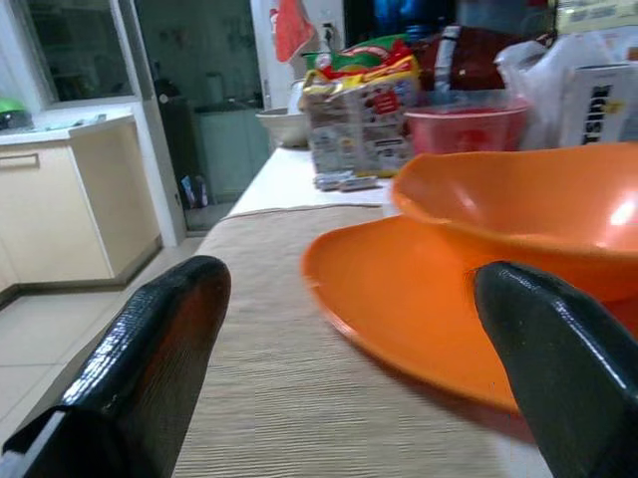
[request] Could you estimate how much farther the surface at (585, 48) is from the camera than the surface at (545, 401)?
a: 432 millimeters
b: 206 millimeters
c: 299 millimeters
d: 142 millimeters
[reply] c
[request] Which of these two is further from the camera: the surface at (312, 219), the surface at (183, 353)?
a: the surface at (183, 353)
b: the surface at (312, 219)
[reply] b
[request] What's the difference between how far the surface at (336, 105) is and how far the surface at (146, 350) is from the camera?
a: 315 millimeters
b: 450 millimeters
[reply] b
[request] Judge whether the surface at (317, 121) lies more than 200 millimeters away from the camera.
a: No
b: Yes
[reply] b
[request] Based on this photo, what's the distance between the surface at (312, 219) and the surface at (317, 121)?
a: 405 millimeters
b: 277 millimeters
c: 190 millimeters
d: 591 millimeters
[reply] c
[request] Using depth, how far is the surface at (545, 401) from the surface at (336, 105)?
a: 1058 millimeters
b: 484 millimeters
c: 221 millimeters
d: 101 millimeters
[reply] b
